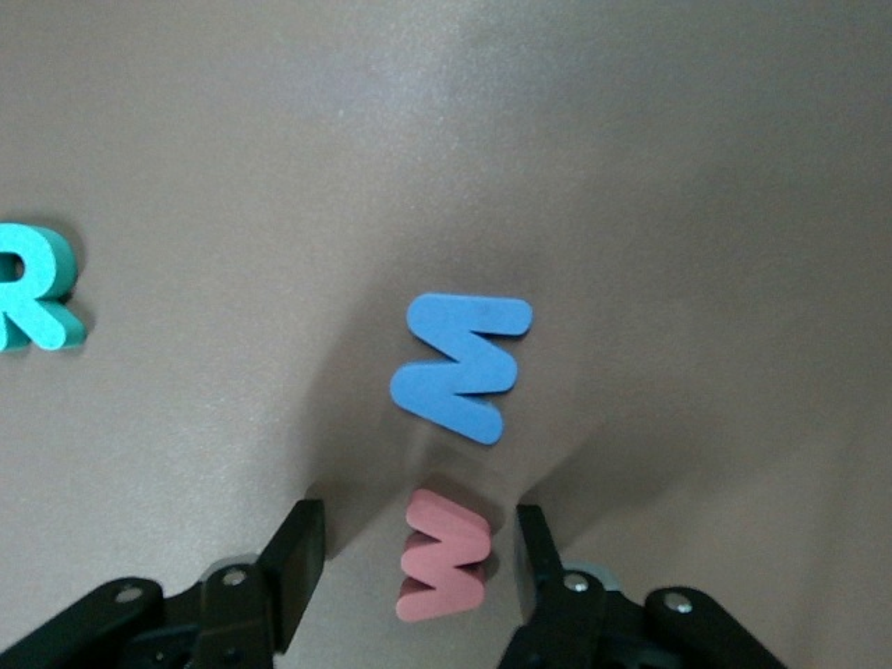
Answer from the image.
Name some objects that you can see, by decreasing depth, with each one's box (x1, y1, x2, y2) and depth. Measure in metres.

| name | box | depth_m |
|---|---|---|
| pink foam letter | [396, 489, 491, 622] | 0.145 |
| blue foam letter | [0, 223, 86, 351] | 0.140 |
| blue foam letter | [390, 294, 532, 445] | 0.139 |

